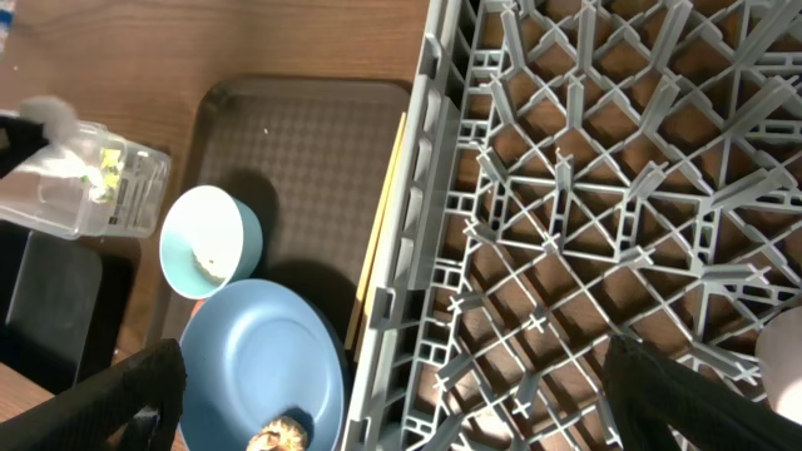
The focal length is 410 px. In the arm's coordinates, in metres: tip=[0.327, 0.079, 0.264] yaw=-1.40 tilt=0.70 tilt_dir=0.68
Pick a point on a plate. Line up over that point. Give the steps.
Plate: pixel (260, 346)
Going straight down, the gripper lands at: (520, 314)
Offset right in the picture ≈ -0.269 m
Offset up in the picture ≈ -0.040 m
Picture right, in the arm's axes = (cos(yaw), sin(yaw)) = (cos(-1.40), sin(-1.40)) = (0.170, -0.985)
Picture up, in the arm's axes = (-sin(yaw), cos(yaw)) = (0.985, 0.170)
Move = offset right · picture right + offset up · picture up = -0.269 · (0.170, -0.985) + (-0.040) · (0.985, 0.170) = (-0.085, 0.258) m
New position = tip + move = (0.327, 0.079) + (-0.085, 0.258) = (0.242, 0.337) m
Distance to move = √((-0.085)² + 0.258²) = 0.272 m
Lined up before moving (within 0.02 m)? 0.272 ≥ 0.02, so no
